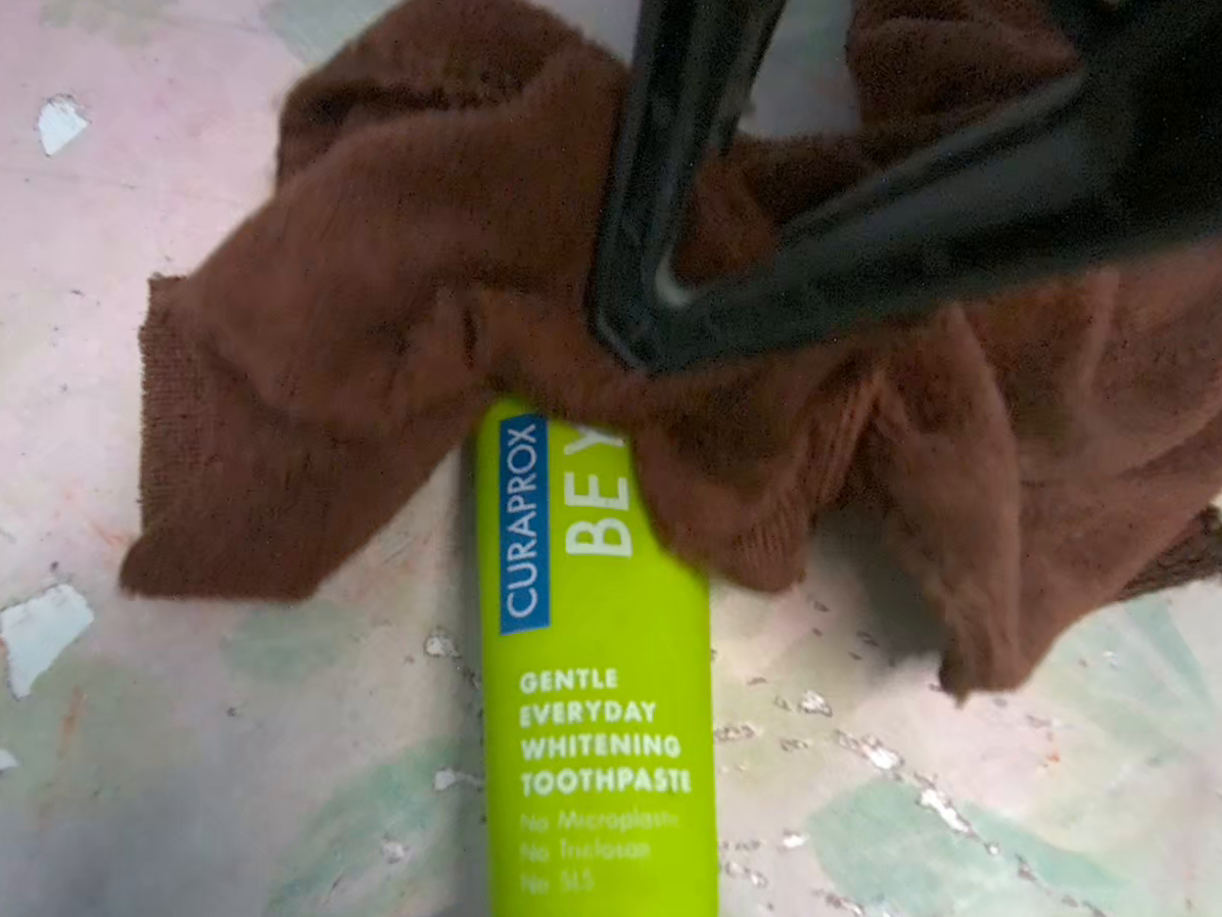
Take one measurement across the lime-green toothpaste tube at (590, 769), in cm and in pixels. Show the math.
Actual size ≈ 2.9 cm
Edge pixels: (486, 773), (712, 766)
Size in the image = √((712 − 486)² + (773 − 766)²) = 226 px
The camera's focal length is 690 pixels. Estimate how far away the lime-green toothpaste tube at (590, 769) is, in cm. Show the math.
Distance from the camera = focal length × actual size ÷ size in the image = 690 × 2.9 ÷ 226 = 8.9 cm
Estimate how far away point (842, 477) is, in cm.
9.7
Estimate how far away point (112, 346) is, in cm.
12.0
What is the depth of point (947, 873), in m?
0.105
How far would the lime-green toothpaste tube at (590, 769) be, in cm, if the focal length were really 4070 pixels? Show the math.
Distance from the camera = focal length × actual size ÷ size in the image = 4070 × 2.9 ÷ 226 = 52.2 cm
